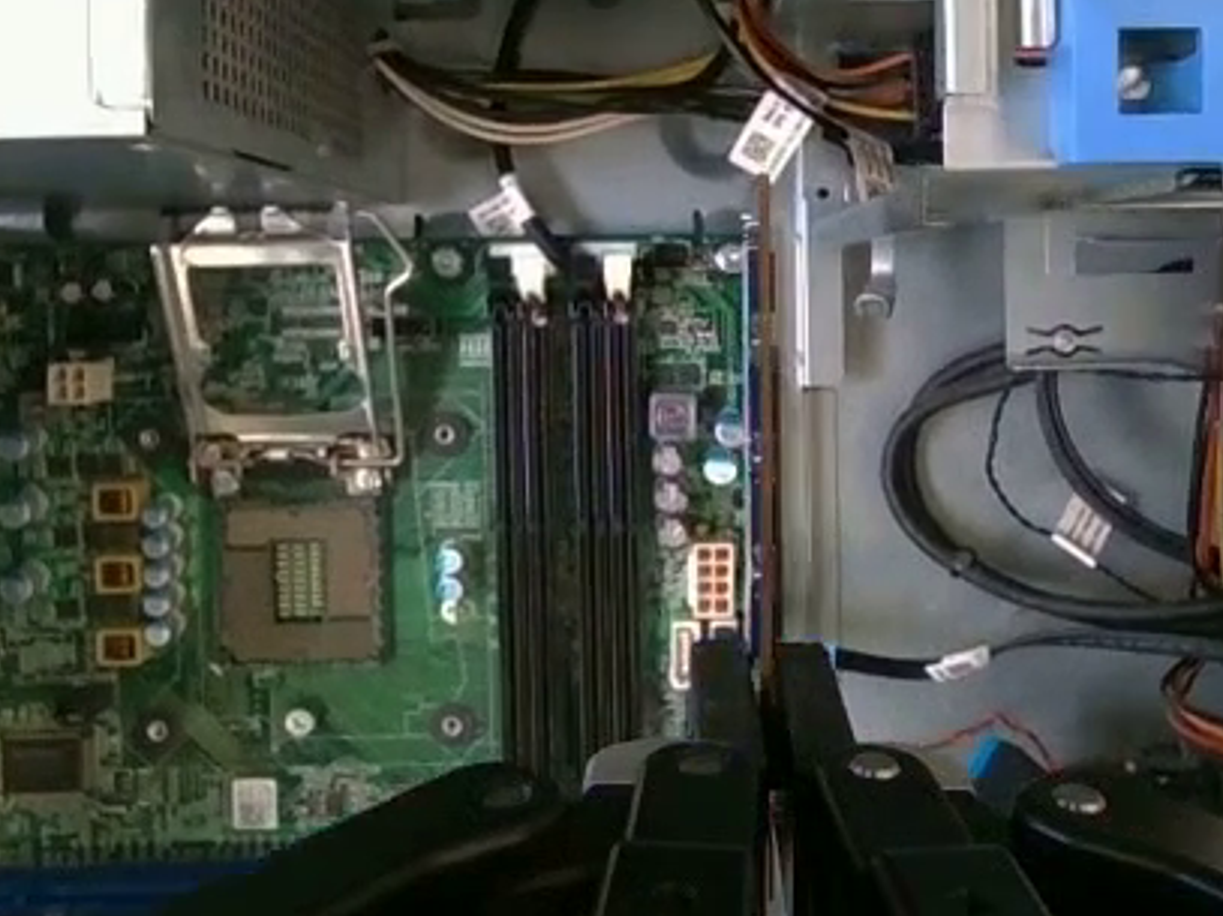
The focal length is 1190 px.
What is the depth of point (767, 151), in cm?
27.9
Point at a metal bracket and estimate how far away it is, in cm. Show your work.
Location: (350, 439)
Endpoints: (172, 349), (395, 349)
Size in the image = 395 − 172 = 223 px
True size ≈ 5.3 cm
Distance = focal length × true size ÷ size in the image = 1190 × 5.3 ÷ 223 = 28.3 cm
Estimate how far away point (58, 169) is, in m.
0.200
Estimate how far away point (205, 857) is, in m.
0.304
